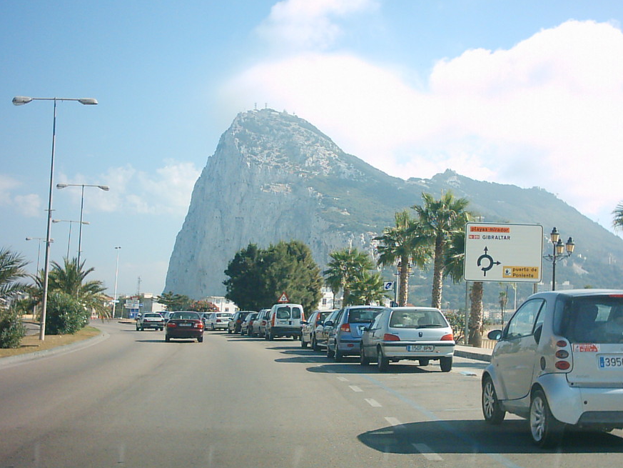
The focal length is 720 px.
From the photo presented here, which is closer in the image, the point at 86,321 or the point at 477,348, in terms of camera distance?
the point at 477,348

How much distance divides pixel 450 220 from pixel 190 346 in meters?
15.4

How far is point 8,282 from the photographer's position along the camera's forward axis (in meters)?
22.6

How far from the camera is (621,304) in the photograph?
7.82m

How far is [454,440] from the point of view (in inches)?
334

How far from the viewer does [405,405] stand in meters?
11.6

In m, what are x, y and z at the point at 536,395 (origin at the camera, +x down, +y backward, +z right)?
(1.80, -8.05, 2.50)

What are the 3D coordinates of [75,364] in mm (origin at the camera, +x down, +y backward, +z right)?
(3573, -19886, -6459)

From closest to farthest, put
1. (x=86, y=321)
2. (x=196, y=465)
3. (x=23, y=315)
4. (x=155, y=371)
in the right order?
1. (x=196, y=465)
2. (x=155, y=371)
3. (x=23, y=315)
4. (x=86, y=321)

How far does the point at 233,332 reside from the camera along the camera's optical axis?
57901mm

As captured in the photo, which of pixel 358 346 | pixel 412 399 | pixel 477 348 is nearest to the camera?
pixel 412 399

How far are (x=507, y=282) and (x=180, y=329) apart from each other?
15.8 metres

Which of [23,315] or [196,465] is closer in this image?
[196,465]

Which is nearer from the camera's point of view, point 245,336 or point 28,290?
point 28,290

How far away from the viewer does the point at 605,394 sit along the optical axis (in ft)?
24.5

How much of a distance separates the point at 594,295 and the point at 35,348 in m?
21.4

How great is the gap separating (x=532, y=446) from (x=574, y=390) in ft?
3.30

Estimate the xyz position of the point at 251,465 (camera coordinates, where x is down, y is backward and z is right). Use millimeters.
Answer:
(2265, -7107, -587)

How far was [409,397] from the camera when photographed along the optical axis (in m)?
12.7

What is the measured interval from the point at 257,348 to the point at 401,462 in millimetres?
23312

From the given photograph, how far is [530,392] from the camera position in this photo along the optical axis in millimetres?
8194

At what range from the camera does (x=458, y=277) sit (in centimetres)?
3675

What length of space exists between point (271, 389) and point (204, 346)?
18532 mm
